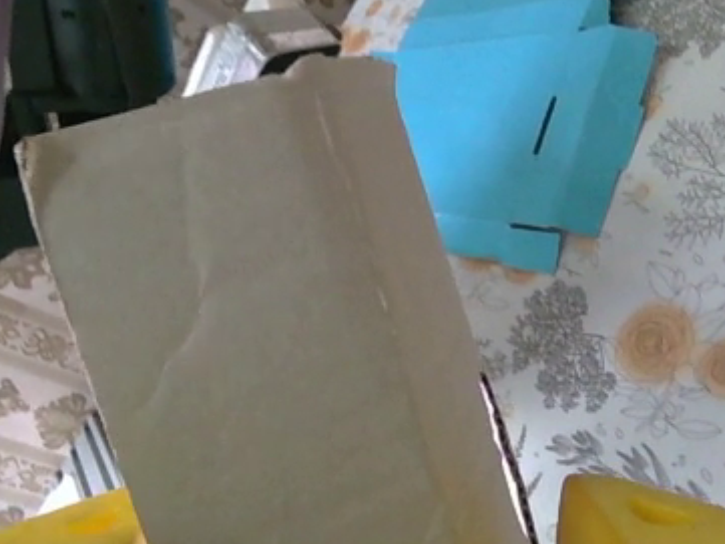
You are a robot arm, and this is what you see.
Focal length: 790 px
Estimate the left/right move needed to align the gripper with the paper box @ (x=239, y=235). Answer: 13 mm to the left
